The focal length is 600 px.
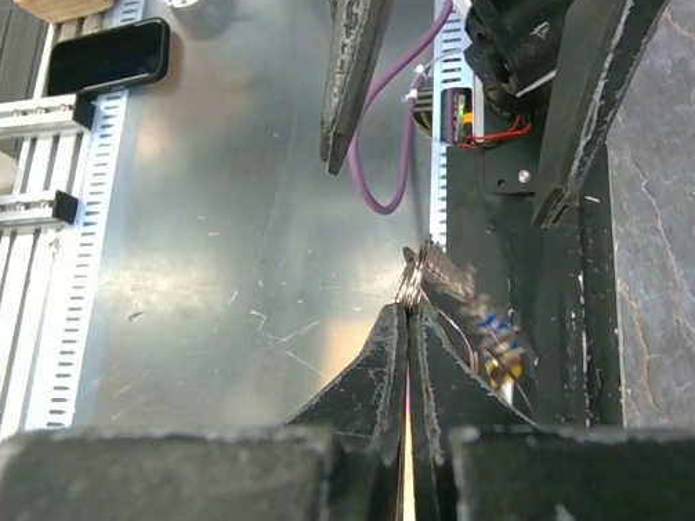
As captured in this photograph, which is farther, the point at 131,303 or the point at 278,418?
the point at 131,303

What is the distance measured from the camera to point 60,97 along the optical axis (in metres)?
0.664

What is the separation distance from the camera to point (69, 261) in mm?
636

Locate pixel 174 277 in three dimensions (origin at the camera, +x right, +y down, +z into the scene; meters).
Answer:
(-0.162, 0.016, 0.591)

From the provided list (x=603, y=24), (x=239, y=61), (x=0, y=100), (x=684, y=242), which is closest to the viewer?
(x=603, y=24)

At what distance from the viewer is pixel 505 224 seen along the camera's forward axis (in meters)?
0.497

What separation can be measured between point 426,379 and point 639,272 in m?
0.422

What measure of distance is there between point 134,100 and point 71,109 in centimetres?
6.3

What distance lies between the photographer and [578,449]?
1.27 inches

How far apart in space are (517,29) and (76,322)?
1.606 feet

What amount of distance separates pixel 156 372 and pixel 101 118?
29.1 centimetres

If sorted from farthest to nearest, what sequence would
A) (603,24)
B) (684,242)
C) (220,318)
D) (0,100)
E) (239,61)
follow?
(0,100) → (239,61) → (220,318) → (684,242) → (603,24)

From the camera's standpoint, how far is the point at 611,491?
3.1cm

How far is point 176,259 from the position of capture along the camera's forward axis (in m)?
0.596

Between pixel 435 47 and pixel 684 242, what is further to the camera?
pixel 435 47

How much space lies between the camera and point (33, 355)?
621 millimetres

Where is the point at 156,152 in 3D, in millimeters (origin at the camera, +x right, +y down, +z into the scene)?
(-194, -111, 636)

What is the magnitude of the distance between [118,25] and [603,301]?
0.601 metres

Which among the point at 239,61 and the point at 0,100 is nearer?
the point at 239,61

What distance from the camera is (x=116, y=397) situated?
1.900 feet

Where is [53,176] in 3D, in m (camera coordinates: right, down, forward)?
(-0.312, -0.091, 0.674)

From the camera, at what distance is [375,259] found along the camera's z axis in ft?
1.740

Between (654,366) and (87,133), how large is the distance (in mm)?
607
